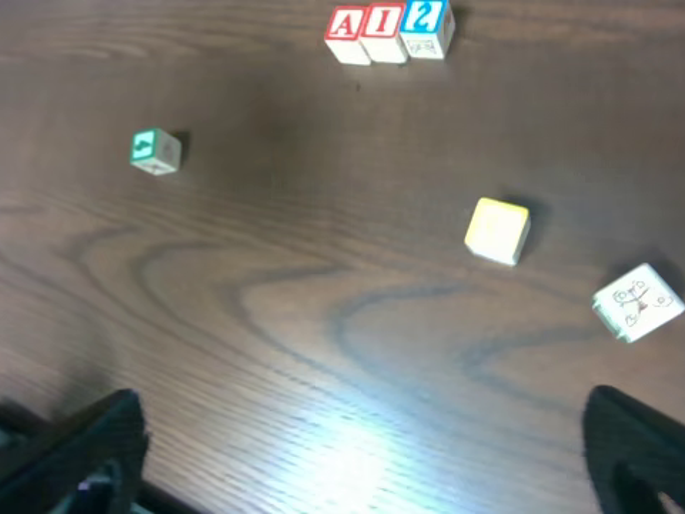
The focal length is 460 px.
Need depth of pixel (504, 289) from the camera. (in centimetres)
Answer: approximately 28.7 cm
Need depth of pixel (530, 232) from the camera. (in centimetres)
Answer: approximately 28.7 cm
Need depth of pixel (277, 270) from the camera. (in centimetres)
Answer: approximately 35.9 cm
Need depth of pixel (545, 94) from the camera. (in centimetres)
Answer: approximately 30.3 cm
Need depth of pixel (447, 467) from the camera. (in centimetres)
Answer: approximately 27.9 cm
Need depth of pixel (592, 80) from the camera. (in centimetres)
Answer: approximately 29.2 cm
